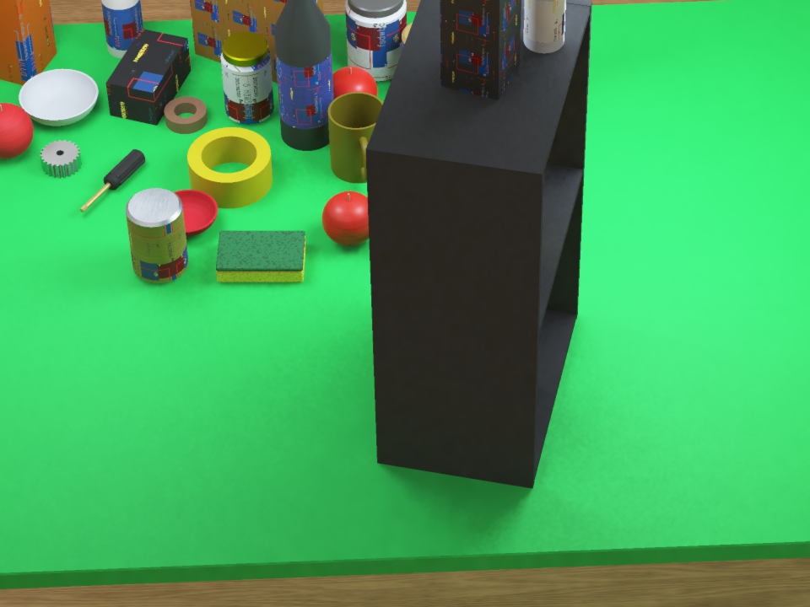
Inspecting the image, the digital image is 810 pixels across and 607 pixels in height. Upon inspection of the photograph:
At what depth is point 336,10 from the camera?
518.2 cm

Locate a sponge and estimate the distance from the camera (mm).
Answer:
(261,256), 3296 mm

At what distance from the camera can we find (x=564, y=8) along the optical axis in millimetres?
2792

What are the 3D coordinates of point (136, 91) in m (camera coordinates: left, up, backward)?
(0.374, 0.296, -3.491)

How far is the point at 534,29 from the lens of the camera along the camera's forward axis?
2801mm

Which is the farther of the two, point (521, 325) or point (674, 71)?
point (674, 71)

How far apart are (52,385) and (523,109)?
2.562 feet

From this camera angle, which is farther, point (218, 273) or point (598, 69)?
point (598, 69)

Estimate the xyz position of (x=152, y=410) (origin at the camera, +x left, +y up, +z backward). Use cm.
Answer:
(31.7, -13.5, -314.0)

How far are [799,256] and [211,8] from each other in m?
0.91

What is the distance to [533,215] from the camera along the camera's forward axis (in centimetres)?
272.1

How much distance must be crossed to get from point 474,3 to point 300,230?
0.72 m

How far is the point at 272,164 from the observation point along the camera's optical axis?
136.36 inches

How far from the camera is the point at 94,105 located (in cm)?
351.8

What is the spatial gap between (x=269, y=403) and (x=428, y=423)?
0.810 ft

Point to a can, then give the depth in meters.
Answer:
[157, 235], 3.234 meters

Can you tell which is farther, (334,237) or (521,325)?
(334,237)

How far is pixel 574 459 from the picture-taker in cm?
307.1

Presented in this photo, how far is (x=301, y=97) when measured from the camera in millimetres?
3414
